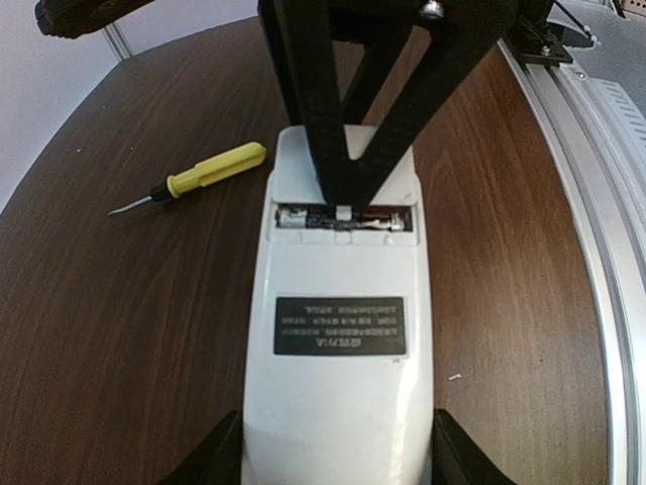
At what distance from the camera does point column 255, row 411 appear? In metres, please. About 0.08 m
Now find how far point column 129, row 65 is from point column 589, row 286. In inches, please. About 30 in
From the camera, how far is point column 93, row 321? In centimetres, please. About 21 cm
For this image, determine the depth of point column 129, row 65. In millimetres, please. About 527 mm
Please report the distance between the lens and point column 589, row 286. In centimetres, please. About 16 cm
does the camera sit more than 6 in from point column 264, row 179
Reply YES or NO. YES
